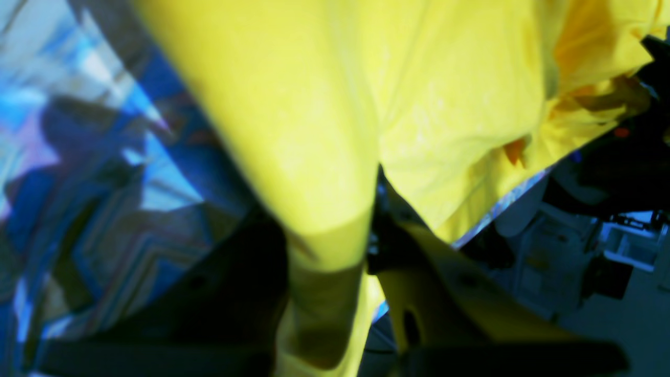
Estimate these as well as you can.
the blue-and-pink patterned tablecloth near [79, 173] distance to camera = 0.077 m
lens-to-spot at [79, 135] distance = 0.076 m
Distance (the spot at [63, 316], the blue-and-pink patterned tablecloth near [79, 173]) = 0.044 m
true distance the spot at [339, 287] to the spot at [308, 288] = 0.010 m
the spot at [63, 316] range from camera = 0.083 m
